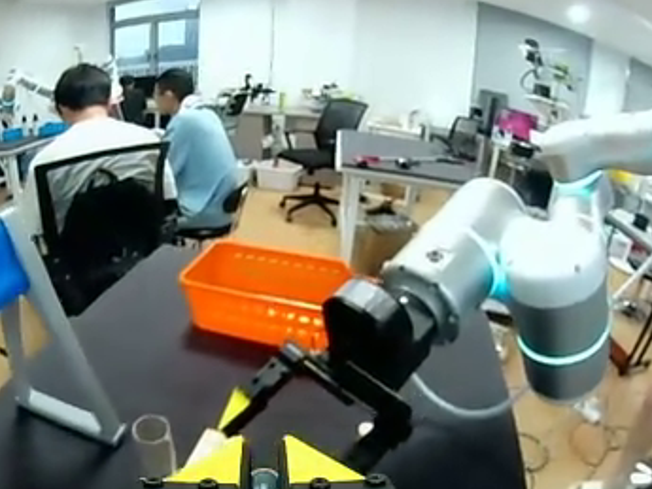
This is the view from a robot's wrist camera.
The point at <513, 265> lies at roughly 33.0 centimetres from the camera.
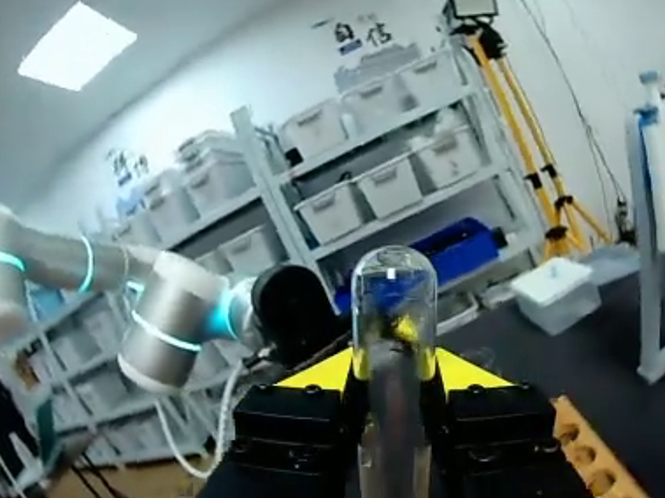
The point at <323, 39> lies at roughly 222.5 centimetres from the camera.
